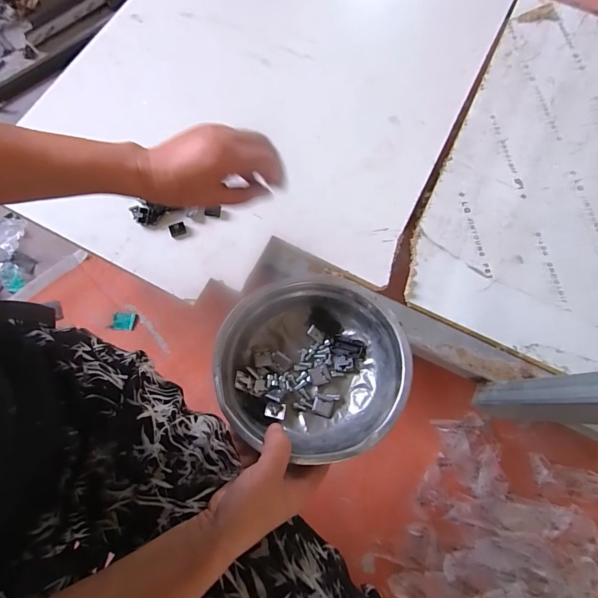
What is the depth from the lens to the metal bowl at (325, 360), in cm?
38.0
